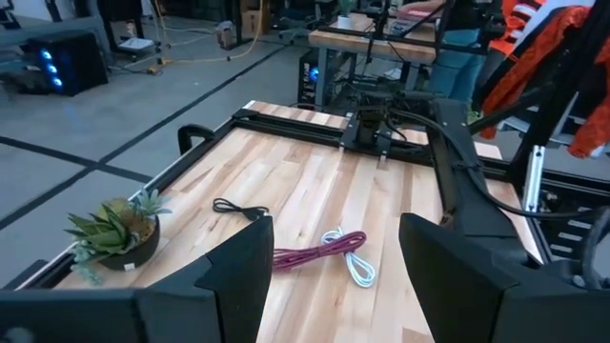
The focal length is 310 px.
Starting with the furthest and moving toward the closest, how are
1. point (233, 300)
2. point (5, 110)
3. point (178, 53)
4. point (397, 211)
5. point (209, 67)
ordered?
point (178, 53)
point (209, 67)
point (5, 110)
point (397, 211)
point (233, 300)

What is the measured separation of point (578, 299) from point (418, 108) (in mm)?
417

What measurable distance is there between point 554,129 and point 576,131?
55.61 inches

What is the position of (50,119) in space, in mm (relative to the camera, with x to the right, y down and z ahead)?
(-2076, -442, 2453)

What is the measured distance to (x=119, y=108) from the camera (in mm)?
2687

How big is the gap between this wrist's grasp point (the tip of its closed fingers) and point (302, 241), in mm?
444

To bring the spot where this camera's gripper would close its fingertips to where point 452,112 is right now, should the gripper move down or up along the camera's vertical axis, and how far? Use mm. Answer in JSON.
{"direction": "up", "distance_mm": 97}

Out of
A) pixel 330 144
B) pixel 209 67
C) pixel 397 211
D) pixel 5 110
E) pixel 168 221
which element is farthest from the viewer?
pixel 209 67

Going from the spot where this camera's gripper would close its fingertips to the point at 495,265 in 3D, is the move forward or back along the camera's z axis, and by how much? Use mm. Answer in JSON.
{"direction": "back", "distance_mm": 42}

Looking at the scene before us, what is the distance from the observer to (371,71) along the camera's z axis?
10.233 feet

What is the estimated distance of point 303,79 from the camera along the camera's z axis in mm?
2690

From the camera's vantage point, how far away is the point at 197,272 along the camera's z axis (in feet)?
0.210

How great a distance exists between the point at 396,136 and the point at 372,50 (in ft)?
3.895

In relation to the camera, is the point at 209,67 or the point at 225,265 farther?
the point at 209,67

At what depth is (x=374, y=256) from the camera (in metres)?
0.525

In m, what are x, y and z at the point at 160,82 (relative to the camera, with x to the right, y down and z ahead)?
(-1.542, -0.963, 3.204)

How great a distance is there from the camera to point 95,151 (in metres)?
2.144

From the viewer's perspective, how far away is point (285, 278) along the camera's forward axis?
478 millimetres

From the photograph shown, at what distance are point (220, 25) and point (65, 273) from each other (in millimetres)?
4427

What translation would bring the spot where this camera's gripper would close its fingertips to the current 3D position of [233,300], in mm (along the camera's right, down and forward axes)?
(-26, 8, -45)

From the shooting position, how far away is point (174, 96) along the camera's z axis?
294.5cm

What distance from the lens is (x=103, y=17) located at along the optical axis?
11.349 feet

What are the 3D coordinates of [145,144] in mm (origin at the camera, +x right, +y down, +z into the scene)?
(-1196, -222, 2254)

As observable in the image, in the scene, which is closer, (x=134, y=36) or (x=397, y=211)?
(x=397, y=211)

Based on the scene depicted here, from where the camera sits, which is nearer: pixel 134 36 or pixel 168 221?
pixel 168 221

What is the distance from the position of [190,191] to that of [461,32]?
74.07 inches

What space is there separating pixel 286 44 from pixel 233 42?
0.796m
